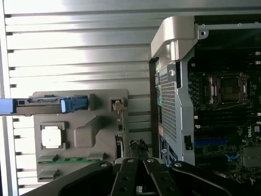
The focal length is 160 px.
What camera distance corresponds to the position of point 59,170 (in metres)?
0.373

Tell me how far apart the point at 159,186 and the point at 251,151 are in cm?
40.0

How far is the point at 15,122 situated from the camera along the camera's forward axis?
37.2 cm

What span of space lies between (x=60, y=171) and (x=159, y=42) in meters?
0.352

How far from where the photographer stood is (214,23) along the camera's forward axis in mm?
209

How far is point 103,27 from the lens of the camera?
0.366 m

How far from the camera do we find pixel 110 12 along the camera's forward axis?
1.197 feet

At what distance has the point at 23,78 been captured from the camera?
1.210 ft

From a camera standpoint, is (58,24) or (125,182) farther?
(58,24)

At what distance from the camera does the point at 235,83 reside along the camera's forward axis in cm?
36.1

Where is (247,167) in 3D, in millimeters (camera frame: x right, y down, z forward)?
(276, 158, 372)

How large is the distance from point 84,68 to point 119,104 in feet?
0.553

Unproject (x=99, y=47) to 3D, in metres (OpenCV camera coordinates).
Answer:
(-0.070, -0.120, 0.369)

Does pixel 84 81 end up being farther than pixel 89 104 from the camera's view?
Yes

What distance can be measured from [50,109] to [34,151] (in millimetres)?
223

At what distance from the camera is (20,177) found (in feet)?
1.241

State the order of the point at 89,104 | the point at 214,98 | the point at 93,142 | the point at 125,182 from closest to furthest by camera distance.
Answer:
the point at 125,182 < the point at 93,142 < the point at 89,104 < the point at 214,98
